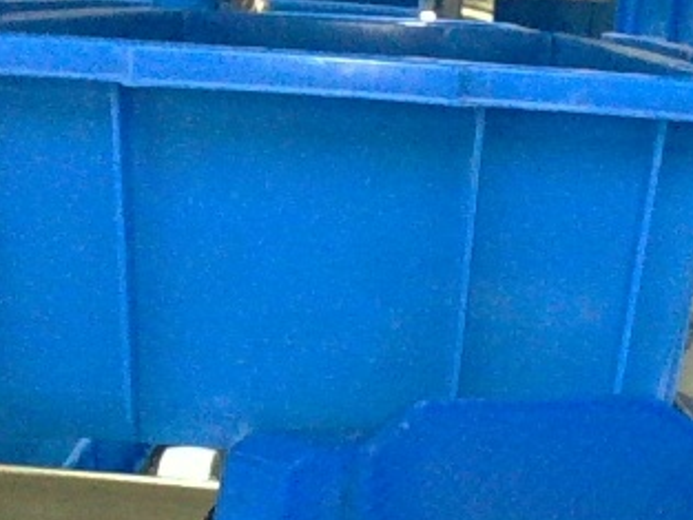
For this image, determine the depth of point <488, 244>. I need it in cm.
35.0
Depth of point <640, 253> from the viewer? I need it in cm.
34.7
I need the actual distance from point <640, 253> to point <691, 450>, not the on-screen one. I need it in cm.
29.0
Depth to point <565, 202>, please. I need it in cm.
34.3
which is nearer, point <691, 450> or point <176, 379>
point <691, 450>
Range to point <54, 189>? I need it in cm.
35.5
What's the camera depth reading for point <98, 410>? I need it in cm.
38.0
